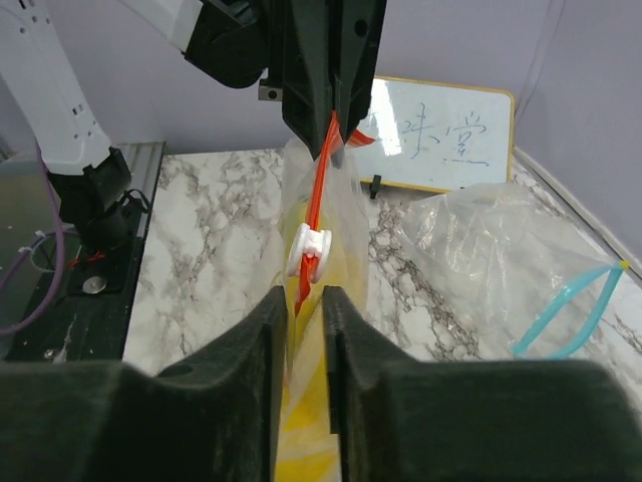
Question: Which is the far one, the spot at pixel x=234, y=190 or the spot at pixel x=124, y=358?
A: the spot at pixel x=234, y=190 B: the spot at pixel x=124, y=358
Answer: A

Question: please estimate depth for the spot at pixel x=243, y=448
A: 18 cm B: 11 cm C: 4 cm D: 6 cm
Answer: D

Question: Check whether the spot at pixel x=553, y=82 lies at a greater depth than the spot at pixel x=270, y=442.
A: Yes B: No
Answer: A

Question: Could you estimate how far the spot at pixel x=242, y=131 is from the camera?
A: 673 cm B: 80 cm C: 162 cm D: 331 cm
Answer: B

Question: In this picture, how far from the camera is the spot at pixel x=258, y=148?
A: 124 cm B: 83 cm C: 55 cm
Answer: B

